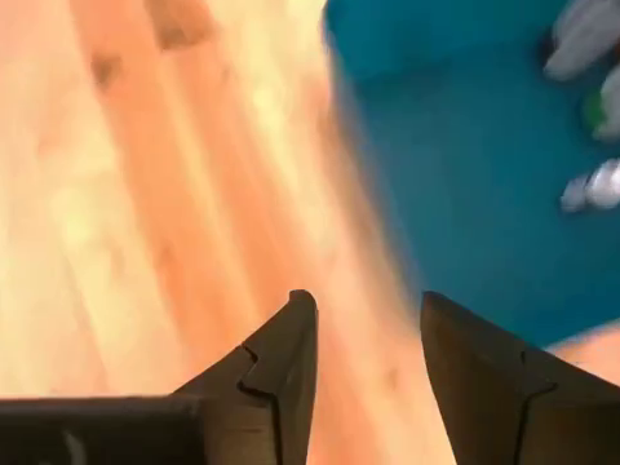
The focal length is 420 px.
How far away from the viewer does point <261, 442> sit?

Depth: 5.2 centimeters.

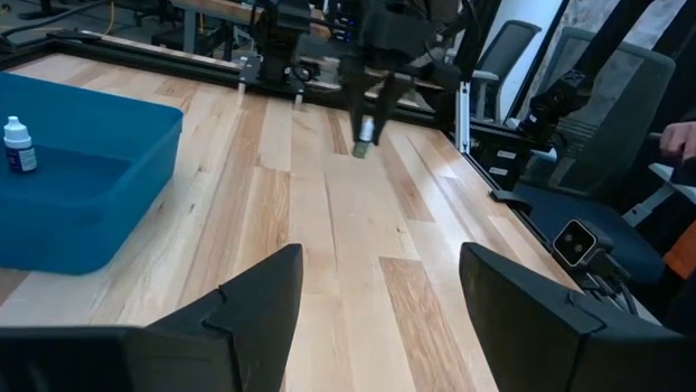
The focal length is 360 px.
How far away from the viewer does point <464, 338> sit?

Depth: 29.2 centimeters.

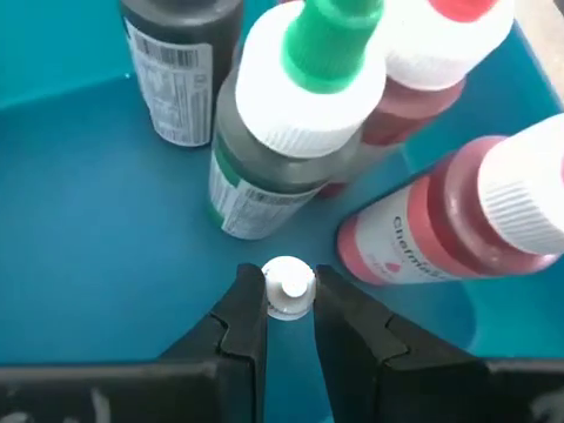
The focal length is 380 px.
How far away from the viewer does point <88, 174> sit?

Depth: 15.0 centimeters.

